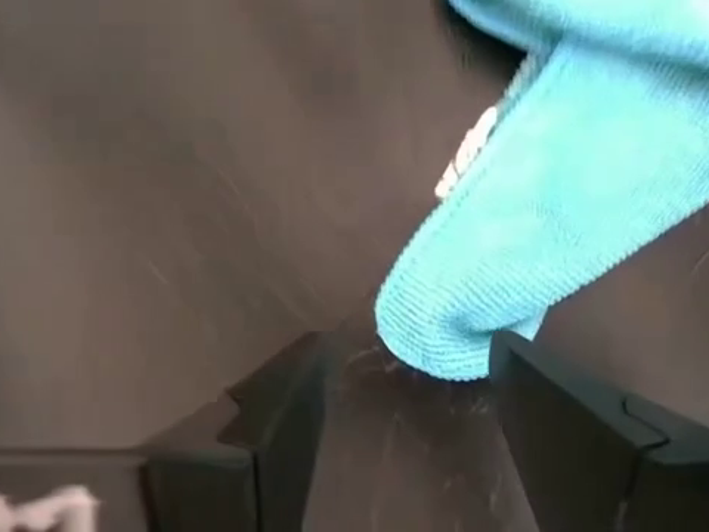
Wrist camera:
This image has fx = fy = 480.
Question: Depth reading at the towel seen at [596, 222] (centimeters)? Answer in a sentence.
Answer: It's about 13.5 cm away.

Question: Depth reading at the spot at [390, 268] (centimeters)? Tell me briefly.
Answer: About 15.9 cm from the camera.

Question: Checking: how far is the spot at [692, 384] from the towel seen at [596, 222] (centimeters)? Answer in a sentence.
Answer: That's roughly 5.8 cm.

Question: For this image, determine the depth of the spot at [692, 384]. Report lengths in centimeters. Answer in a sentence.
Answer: It's roughly 14.0 cm from the lens.

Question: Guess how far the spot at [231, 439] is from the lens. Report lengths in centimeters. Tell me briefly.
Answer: 6.0 cm.

